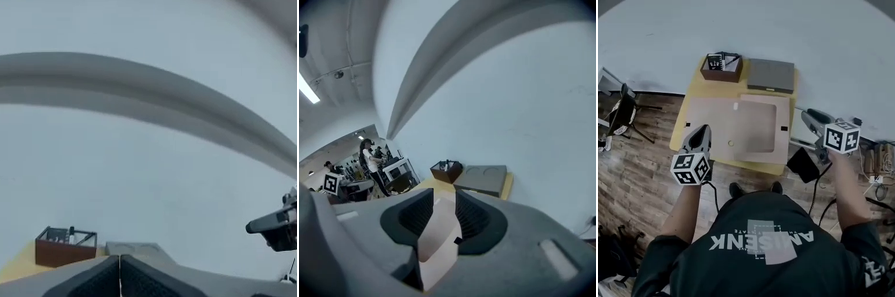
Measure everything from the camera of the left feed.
What's the distance from my viewpoint to the spot at pixel (45,78) (m)? Roughly is fine. 0.58
The spot at pixel (27,141) or the spot at pixel (135,96), which one's closer? spot at pixel (27,141)
Depth estimate for the spot at pixel (28,77), please. Use m. Roughly is fine. 0.55
What depth would a depth sensor at the camera report for the spot at pixel (4,105) (m)? Roughly is fine. 0.50
From the camera, how far is the spot at pixel (9,146) (m)? Roughly is fine. 0.48
